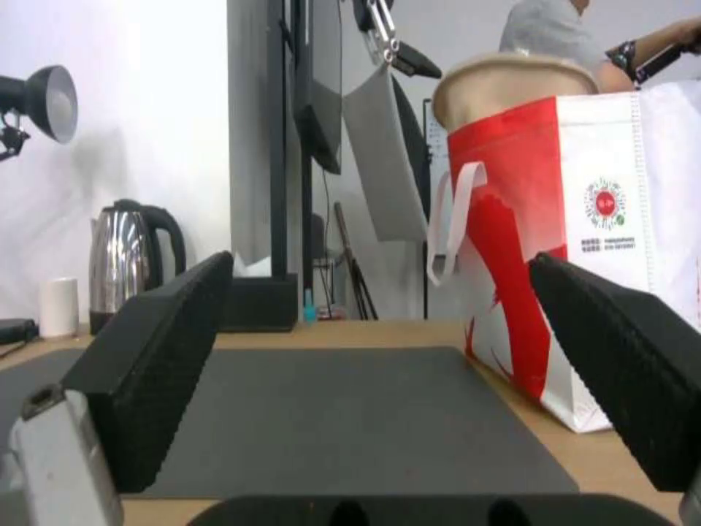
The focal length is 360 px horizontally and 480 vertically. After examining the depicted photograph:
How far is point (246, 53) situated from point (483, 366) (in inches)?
35.04

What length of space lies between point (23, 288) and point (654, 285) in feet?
4.451

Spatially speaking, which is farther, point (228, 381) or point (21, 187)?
point (21, 187)

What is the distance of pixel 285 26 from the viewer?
3.365 ft

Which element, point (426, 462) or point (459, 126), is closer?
point (426, 462)

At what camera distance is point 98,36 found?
0.895 metres

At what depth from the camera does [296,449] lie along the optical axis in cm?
37.2

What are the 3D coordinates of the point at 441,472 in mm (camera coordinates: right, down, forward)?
(83, 148, 335)

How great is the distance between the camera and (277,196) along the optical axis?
1.043 m

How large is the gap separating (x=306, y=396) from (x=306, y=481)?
17.9cm

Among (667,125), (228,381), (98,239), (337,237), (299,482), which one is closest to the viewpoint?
(299,482)

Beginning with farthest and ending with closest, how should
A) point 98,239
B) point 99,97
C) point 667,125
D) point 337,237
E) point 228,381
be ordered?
1. point 337,237
2. point 99,97
3. point 98,239
4. point 228,381
5. point 667,125

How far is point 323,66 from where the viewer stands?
1020 mm

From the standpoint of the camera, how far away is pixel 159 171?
0.922m

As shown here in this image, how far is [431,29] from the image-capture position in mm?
2820

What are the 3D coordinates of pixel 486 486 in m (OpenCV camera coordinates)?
(0.117, 0.147, 0.310)

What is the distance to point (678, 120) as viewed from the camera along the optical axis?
0.394 m

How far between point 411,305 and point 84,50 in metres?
2.745

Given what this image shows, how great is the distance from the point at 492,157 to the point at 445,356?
317 millimetres

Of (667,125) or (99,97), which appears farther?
(99,97)

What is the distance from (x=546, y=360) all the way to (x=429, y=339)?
0.375m

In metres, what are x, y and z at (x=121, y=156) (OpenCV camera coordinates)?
(-0.611, -0.211, 0.920)

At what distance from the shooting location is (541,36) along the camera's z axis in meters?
1.023
